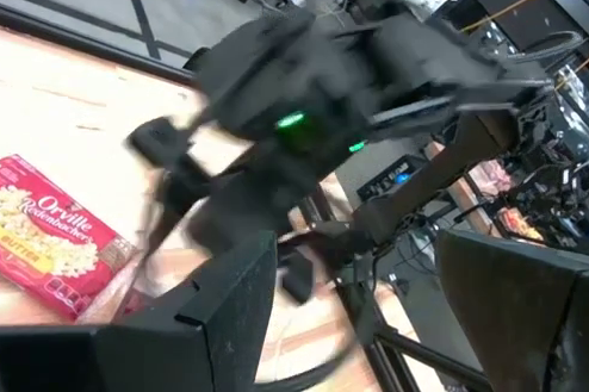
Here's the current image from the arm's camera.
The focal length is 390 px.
How far would the fingers have to move in a straight line to touch the packet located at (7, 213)? A rough figure will do. 40 cm
